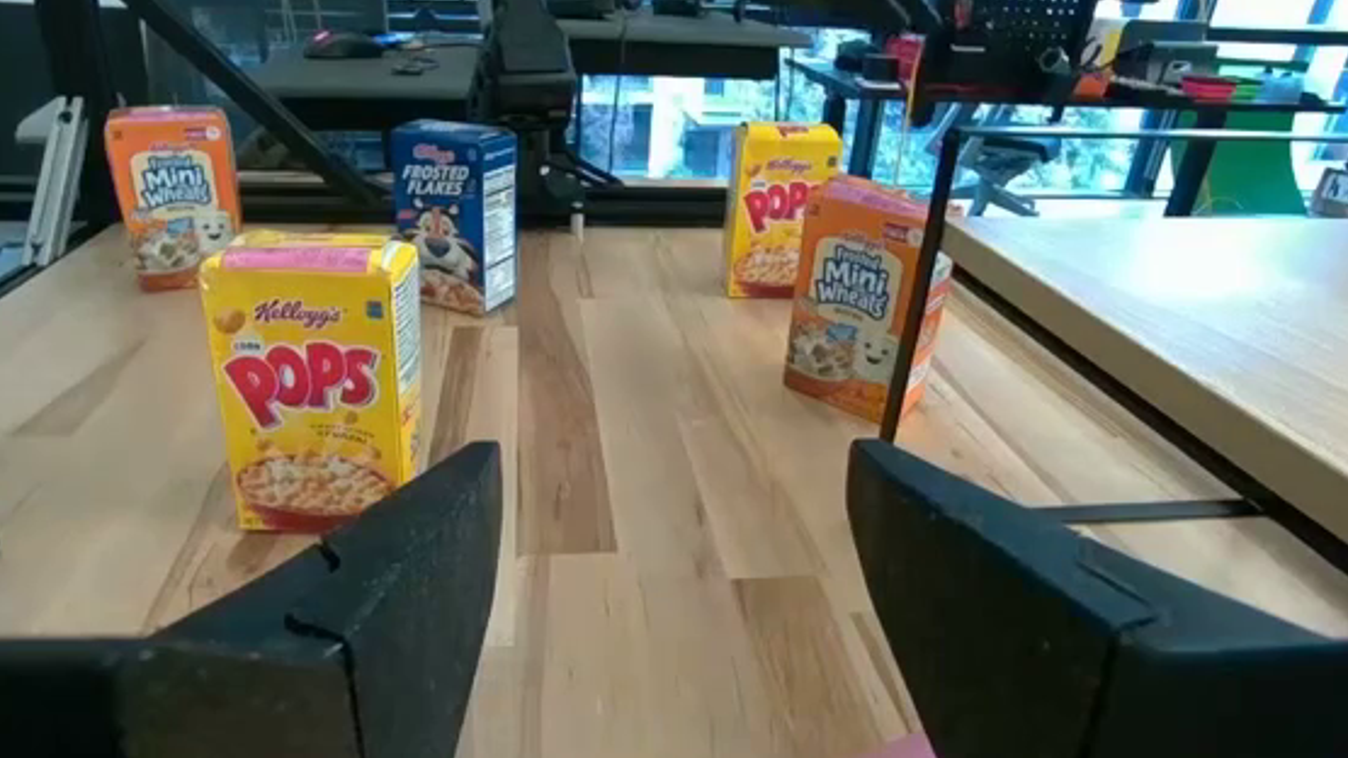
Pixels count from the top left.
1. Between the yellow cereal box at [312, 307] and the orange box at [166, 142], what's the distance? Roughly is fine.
324 millimeters
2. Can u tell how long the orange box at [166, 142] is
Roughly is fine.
126 millimeters
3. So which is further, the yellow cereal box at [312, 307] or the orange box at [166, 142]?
The orange box
